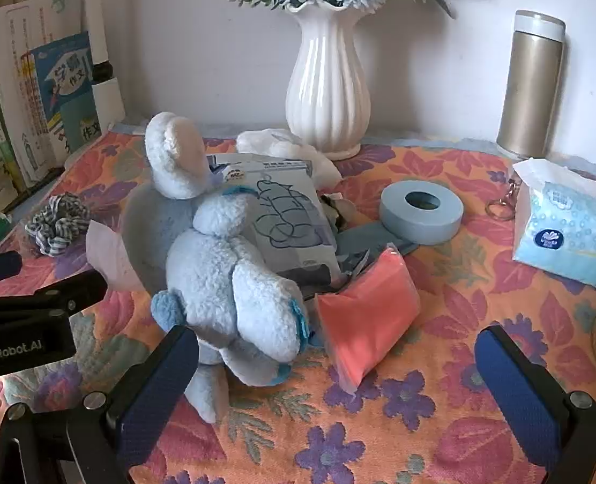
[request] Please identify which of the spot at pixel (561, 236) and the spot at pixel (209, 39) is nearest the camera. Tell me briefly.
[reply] the spot at pixel (561, 236)
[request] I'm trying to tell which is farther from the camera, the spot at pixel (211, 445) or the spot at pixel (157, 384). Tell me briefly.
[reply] Probably the spot at pixel (211, 445).
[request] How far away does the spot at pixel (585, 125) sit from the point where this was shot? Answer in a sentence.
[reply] Its depth is about 0.331 m.
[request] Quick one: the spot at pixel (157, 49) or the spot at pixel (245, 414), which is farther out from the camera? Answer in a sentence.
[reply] It would be the spot at pixel (157, 49).
